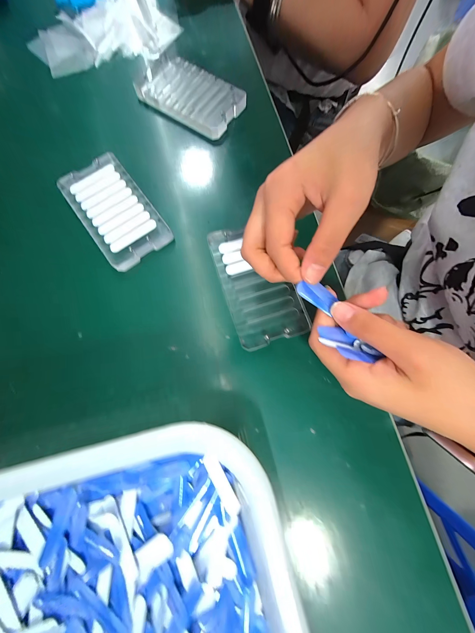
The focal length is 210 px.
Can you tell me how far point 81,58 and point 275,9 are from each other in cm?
27.4

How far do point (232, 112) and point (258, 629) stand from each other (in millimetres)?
471

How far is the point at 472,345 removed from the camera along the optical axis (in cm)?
18.3

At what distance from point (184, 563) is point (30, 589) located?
116 millimetres

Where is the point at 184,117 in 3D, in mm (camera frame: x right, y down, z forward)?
(-62, -234, 249)

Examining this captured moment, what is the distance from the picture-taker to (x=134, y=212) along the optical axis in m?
0.221

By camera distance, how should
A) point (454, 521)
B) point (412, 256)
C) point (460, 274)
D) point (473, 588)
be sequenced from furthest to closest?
point (454, 521) > point (473, 588) > point (412, 256) > point (460, 274)

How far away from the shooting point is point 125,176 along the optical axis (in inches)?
9.12

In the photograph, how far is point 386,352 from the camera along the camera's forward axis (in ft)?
0.439

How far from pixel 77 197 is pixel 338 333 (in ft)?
0.943

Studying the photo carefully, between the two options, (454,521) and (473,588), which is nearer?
(473,588)

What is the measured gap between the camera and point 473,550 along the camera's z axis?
1.664 ft

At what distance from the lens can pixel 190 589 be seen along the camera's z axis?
5.46 inches

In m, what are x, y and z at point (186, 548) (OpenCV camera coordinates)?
(-0.035, 0.158, 0.145)

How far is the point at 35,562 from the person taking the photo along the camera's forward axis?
5.94 inches

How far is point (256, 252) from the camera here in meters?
0.159

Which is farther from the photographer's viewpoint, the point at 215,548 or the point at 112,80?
the point at 112,80

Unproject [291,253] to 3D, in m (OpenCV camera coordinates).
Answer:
(0.036, -0.043, 0.144)

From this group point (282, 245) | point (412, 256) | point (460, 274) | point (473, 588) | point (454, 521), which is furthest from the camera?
point (454, 521)

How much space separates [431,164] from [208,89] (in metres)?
0.418

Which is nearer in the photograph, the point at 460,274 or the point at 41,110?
the point at 460,274

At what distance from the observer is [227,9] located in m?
0.294

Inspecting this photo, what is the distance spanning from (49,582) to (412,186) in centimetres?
72.1
